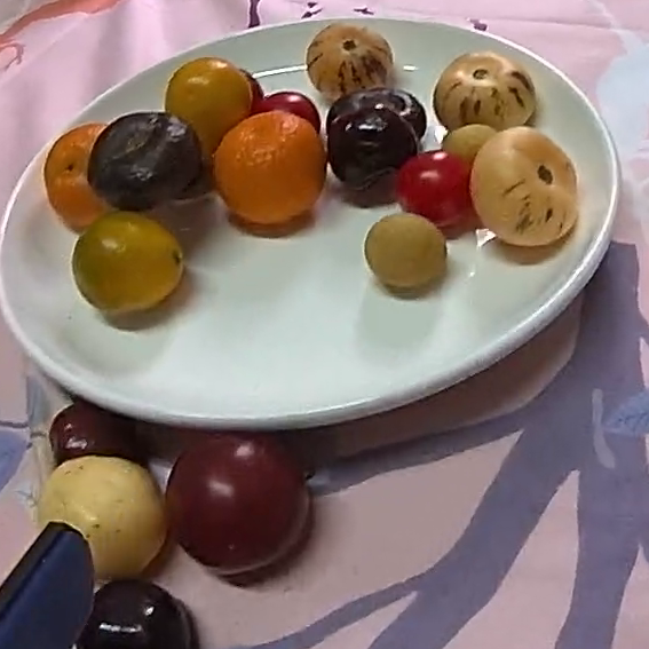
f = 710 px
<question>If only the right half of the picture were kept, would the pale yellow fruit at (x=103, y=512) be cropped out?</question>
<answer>yes</answer>
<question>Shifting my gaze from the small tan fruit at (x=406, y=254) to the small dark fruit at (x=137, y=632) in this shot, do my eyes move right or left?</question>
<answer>left</answer>
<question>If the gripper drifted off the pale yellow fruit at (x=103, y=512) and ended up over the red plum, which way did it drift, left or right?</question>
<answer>right</answer>
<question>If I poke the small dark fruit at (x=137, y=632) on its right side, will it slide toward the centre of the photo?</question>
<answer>no</answer>
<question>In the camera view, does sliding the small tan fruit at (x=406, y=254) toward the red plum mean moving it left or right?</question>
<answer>left</answer>
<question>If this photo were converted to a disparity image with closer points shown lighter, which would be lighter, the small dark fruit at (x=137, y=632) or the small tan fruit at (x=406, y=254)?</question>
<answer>the small dark fruit</answer>
